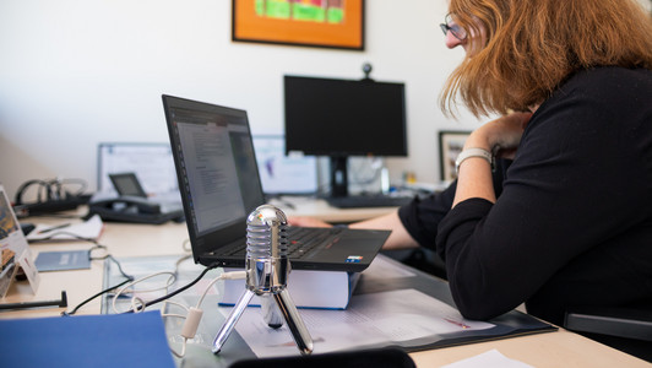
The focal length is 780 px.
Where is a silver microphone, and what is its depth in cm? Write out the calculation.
Location: (267, 277)
Edge pixels: (265, 205), (271, 326)
Size in the image = sqrt((271 - 265)^2 + (326 - 205)^2) = 121 px
Real size: about 12.3 cm
Distance from the camera = focal length * real size / size in the image = 780 * 12.3 / 121 = 79.3 cm
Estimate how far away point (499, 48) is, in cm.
100.8
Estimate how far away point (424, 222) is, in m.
1.31
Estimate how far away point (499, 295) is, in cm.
90.9
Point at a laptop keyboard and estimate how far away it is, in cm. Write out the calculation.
Location: (304, 241)
Edge pixels: (229, 254), (338, 234)
Size in the image = sqrt((338 - 229)^2 + (254 - 234)^2) = 111 px
Real size: about 15.8 cm
Distance from the camera = focal length * real size / size in the image = 780 * 15.8 / 111 = 111.0 cm
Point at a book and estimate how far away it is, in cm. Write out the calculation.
Location: (302, 288)
Edge pixels: (218, 291), (354, 287)
Size in the image = sqrt((354 - 218)^2 + (291 - 287)^2) = 136 px
Real size: about 16.7 cm
Distance from the camera = focal length * real size / size in the image = 780 * 16.7 / 136 = 95.8 cm
